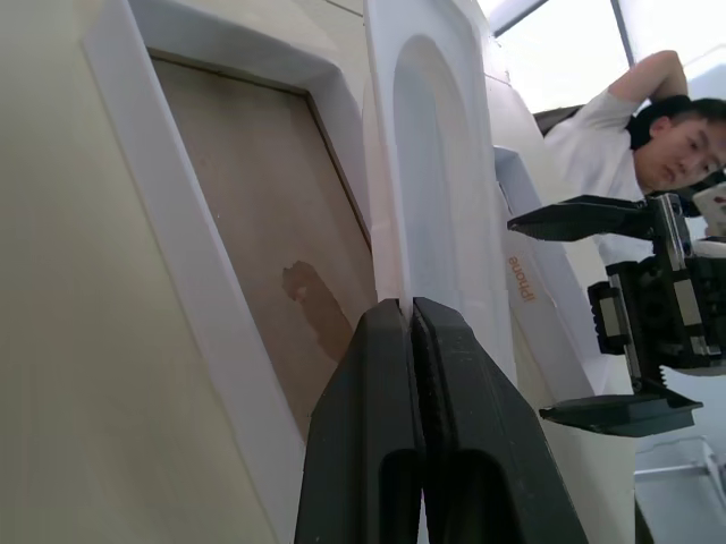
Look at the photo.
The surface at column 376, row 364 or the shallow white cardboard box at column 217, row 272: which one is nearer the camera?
surface at column 376, row 364
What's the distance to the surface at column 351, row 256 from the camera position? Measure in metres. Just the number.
0.184
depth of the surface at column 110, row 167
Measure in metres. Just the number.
0.116
